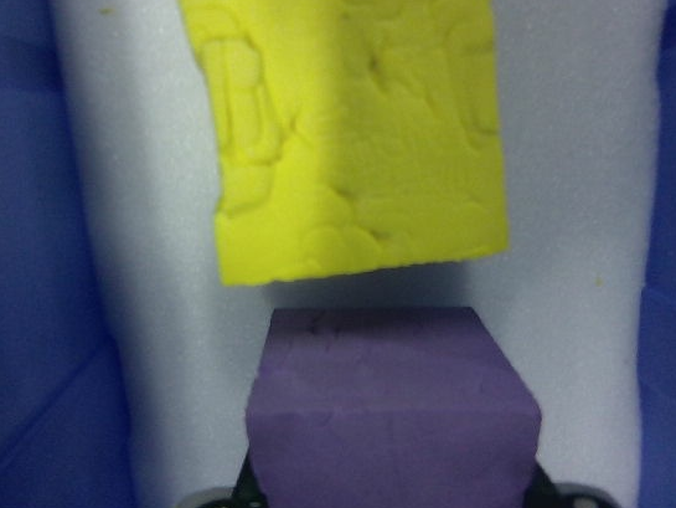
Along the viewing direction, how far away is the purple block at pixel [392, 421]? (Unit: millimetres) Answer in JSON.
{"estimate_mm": 109}

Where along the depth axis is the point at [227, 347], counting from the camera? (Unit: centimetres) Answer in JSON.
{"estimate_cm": 17.8}

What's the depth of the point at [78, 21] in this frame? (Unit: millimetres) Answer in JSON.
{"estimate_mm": 153}

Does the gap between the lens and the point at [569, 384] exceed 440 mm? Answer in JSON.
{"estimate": false}

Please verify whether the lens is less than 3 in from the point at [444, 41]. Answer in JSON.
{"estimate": false}

